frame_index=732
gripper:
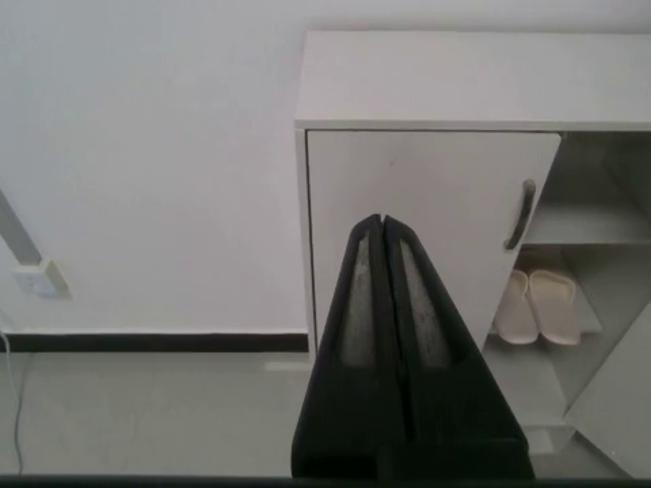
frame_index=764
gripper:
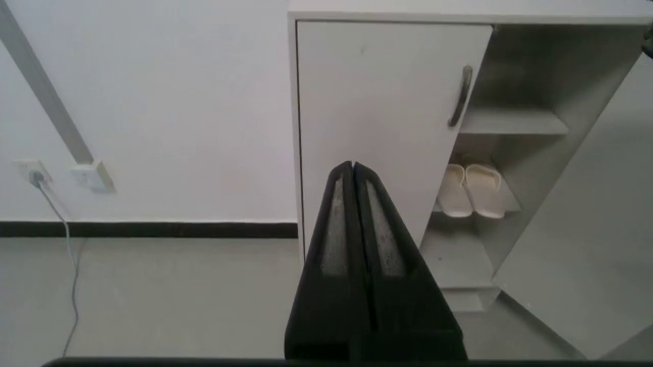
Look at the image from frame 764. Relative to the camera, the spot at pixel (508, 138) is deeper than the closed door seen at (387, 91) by 325 millimetres.
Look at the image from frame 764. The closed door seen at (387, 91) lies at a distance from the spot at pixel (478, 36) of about 119 millimetres.
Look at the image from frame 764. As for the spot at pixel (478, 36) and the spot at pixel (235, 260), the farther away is the spot at pixel (235, 260).
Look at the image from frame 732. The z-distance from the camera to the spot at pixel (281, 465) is 863 millimetres.
